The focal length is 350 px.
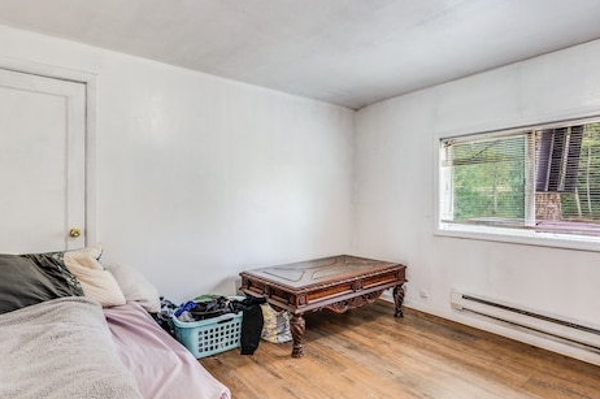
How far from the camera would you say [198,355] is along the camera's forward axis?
2.46 meters

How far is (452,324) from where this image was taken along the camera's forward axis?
3149 mm

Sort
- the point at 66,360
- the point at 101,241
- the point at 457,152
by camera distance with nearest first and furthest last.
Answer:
the point at 66,360 → the point at 101,241 → the point at 457,152

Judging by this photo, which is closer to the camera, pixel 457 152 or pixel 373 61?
pixel 373 61

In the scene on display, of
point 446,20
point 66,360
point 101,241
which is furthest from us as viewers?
point 101,241

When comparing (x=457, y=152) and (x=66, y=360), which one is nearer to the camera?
(x=66, y=360)

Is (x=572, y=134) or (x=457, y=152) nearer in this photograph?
(x=572, y=134)

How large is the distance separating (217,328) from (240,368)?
0.33 meters

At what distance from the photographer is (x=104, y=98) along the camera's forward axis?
2.52 metres

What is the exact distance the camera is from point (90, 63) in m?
2.46

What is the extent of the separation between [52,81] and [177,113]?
2.80ft

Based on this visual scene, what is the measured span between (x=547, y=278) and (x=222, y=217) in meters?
2.65

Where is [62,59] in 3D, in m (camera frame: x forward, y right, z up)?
(2.36, -1.64, 0.97)

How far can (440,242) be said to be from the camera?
11.0 ft

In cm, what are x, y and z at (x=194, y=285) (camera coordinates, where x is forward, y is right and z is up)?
(299, -90, -72)

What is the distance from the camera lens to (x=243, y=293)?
3.12m

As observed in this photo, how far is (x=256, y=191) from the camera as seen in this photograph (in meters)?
3.38

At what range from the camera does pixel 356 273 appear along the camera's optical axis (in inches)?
118

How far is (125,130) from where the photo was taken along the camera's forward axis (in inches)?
103

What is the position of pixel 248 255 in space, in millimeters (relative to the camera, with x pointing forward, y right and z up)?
(3338, -490, -525)

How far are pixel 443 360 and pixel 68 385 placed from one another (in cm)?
231

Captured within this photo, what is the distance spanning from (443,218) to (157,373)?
2.83 metres

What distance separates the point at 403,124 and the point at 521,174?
1.22 m
